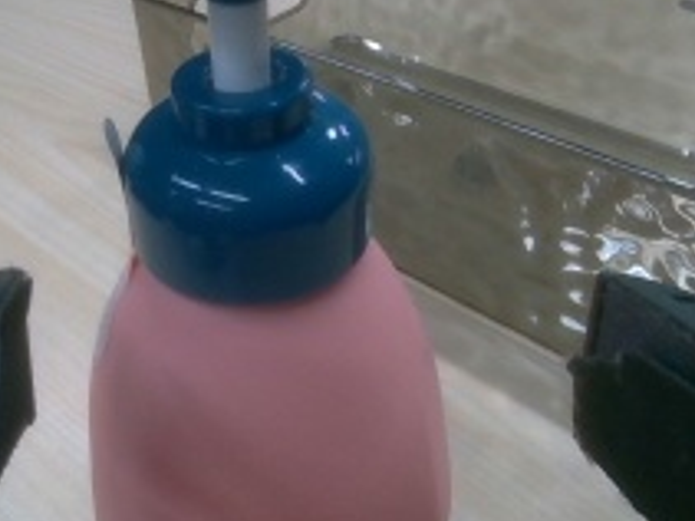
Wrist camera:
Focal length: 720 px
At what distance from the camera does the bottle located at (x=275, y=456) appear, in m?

0.110 m

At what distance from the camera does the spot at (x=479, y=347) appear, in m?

0.250 m

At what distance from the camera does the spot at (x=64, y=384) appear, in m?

0.229 m

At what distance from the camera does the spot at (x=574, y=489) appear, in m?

0.213 m

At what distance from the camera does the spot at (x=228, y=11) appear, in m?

0.089 m

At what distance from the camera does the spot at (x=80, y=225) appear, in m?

0.290 m

